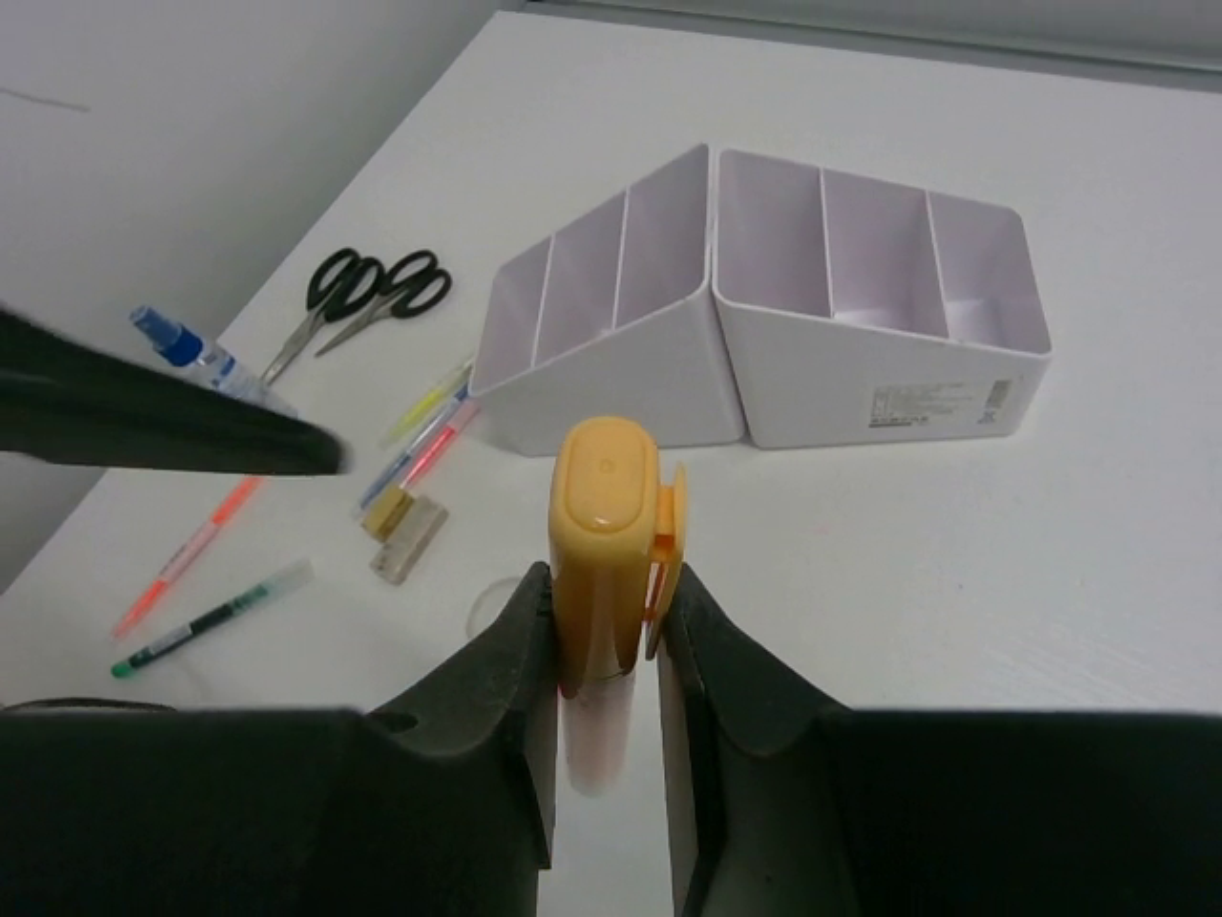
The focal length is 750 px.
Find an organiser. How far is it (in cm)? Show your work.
Pixel: (766, 247)
Opposite edges: (488, 304), (1036, 287)
Size in pixels = sqrt((1036 - 488)^2 + (304 - 287)^2) = 548 px
True size: about 29.1 cm
Depth = focal length * true size / size in pixels = 750 * 29.1 / 548 = 39.8 cm
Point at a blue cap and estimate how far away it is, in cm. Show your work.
Pixel: (172, 339)
Opposite edges: (142, 308), (194, 361)
Size in pixels = sqrt((194 - 142)^2 + (361 - 308)^2) = 74 px
True size: about 4.1 cm
Depth = focal length * true size / size in pixels = 750 * 4.1 / 74 = 41.6 cm
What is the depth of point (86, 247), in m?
0.576
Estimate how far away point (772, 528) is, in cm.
40.1
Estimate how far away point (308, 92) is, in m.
0.676
